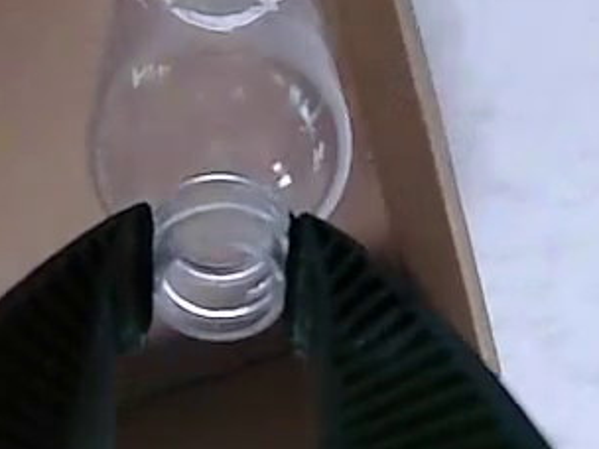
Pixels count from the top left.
The segment joining point 52,276 and the cardboard box at 399,56 has a length of 0.118 m.
The estimated distance from point 48,227 to point 375,213 is 0.095 m.
The 3D distance between point 308,320 and point 371,442 comes to 0.028 m.
The z-distance from the camera to the cardboard box at 399,56 is 0.210 m.
From where the picture was taken, point 375,213 is about 0.267 m away.
From the lens, point 371,442 is about 0.094 m away.
Point 52,276 sits 0.117 m from the camera.
The camera is separated from point 387,91 by 0.228 m.
